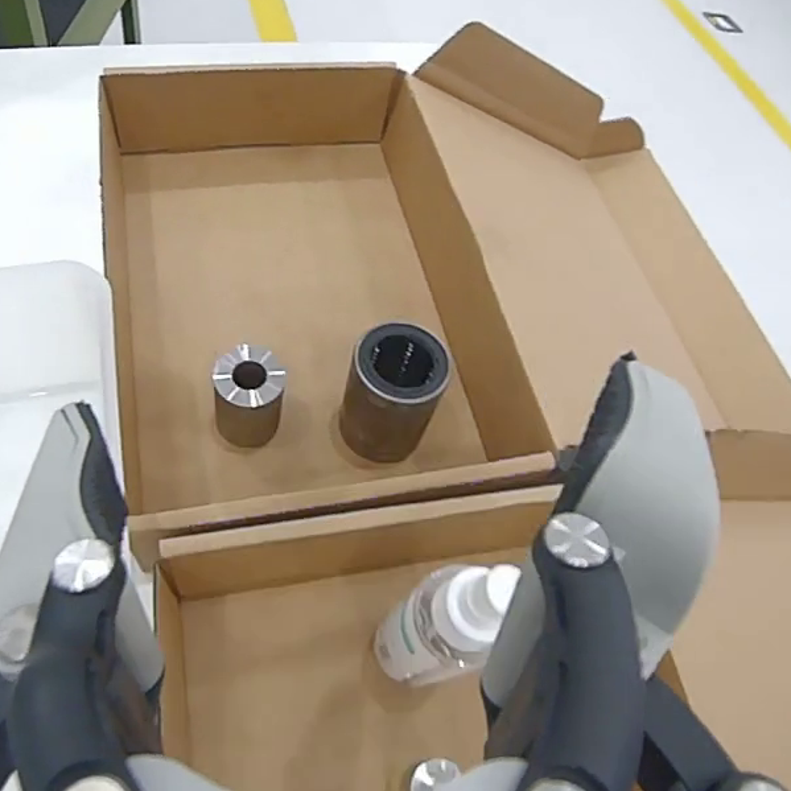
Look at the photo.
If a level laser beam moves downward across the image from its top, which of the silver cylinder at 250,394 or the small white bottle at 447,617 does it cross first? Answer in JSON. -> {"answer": "the silver cylinder"}
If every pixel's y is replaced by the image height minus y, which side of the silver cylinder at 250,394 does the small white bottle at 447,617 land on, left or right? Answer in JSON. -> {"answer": "right"}
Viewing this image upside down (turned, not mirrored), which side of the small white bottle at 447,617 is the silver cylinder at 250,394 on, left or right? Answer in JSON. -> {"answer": "right"}
